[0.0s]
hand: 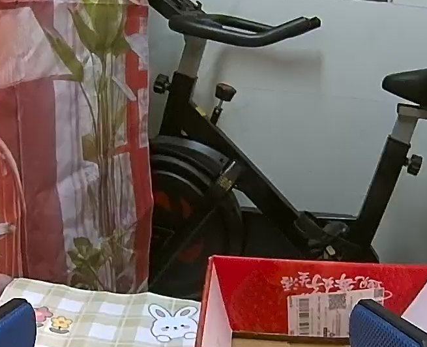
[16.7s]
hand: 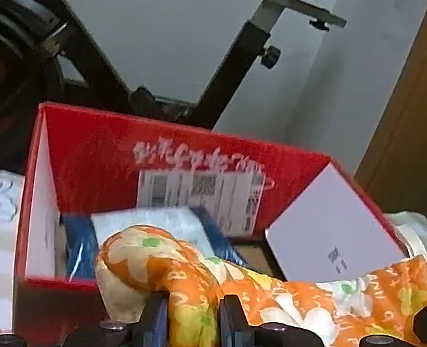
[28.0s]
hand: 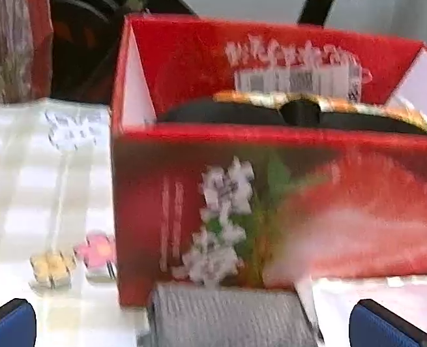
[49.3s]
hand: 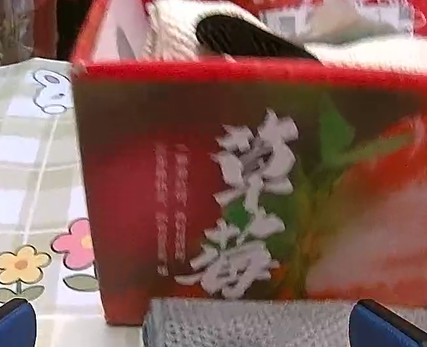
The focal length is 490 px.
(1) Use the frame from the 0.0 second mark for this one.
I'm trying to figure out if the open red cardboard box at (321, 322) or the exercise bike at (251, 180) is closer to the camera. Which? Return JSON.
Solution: {"value": "open red cardboard box"}
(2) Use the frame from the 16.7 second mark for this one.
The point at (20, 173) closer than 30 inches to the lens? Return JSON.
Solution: {"value": false}
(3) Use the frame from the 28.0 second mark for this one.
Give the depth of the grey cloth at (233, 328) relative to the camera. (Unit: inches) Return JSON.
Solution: {"value_in": 10.3}
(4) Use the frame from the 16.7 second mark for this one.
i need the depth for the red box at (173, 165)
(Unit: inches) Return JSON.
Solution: {"value_in": 18.7}
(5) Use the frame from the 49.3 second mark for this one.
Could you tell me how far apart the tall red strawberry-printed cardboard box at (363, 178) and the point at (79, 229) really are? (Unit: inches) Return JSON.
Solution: {"value_in": 6.5}
